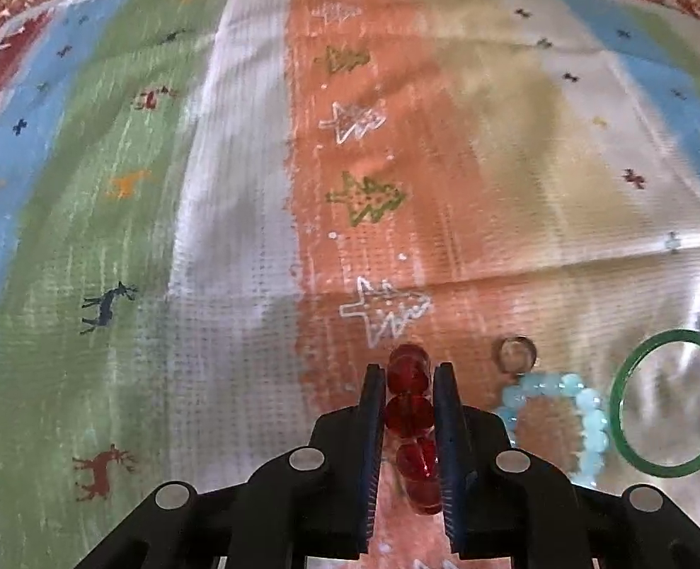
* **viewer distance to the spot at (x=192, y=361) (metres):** 0.189
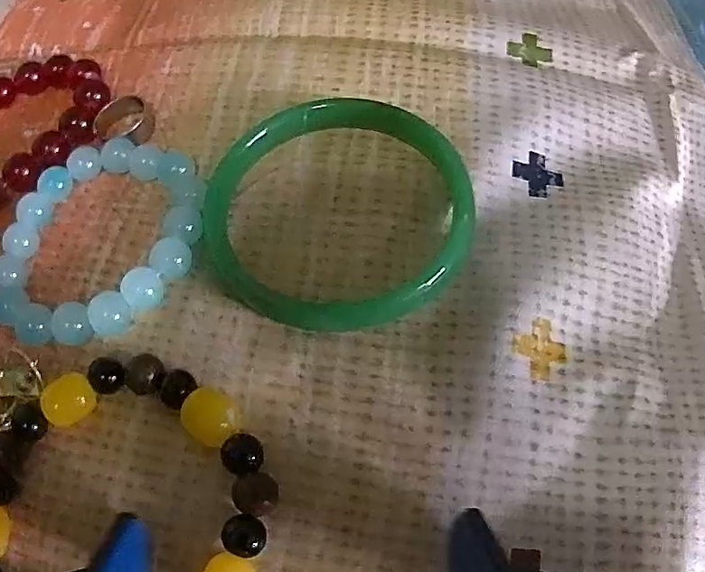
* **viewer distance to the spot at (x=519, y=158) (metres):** 0.162
